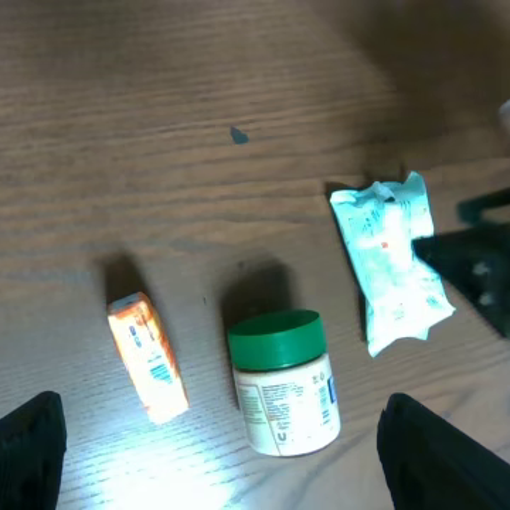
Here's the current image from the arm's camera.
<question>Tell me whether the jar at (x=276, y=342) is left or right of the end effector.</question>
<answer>right</answer>
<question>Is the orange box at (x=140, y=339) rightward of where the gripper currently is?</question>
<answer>no</answer>
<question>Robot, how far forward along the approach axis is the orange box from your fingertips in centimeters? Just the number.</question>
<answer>15.5</answer>
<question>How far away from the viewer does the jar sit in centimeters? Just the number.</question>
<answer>29.0</answer>
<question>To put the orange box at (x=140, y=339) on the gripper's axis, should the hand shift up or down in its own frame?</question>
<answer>down</answer>
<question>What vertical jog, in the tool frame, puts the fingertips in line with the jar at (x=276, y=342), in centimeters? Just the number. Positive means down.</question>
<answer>10.4</answer>
